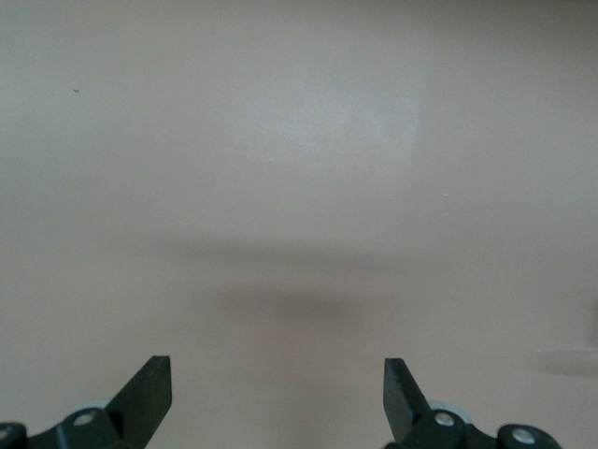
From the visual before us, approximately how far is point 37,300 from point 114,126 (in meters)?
0.317

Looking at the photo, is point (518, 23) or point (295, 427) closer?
point (518, 23)

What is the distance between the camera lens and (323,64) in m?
0.533

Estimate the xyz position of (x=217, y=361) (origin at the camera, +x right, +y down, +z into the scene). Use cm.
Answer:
(-14.2, 22.3, 60.5)

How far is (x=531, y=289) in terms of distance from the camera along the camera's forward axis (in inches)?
22.90

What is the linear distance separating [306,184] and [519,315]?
1.337 feet

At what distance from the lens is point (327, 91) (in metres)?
0.539

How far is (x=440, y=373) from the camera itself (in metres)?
0.605

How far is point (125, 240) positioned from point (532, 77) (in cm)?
67.1

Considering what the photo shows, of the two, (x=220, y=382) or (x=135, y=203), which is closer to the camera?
(x=135, y=203)

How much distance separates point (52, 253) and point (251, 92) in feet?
1.349

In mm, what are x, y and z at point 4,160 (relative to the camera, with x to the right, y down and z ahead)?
(-464, -106, 560)

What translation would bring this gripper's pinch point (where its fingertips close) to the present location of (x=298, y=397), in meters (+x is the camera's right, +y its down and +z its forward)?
(0.005, 0.224, 0.449)

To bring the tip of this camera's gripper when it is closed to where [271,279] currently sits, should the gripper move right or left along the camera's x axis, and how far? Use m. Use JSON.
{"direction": "left", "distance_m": 0.039}

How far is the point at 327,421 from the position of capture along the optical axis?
619 millimetres

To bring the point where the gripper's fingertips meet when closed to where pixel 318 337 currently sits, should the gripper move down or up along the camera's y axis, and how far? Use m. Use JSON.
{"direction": "down", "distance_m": 0.117}

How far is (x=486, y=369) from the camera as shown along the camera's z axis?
0.603 metres

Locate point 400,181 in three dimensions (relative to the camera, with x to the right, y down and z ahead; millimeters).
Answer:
(152, -72, 558)

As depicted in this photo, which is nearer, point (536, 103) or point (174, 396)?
point (536, 103)

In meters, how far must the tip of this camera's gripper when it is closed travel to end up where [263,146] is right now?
0.434

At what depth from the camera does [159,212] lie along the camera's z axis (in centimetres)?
57.0

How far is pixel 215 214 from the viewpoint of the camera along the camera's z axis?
0.569 m

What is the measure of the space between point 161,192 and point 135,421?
489mm

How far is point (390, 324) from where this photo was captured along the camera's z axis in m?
0.593

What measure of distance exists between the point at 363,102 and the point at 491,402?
1.780 ft
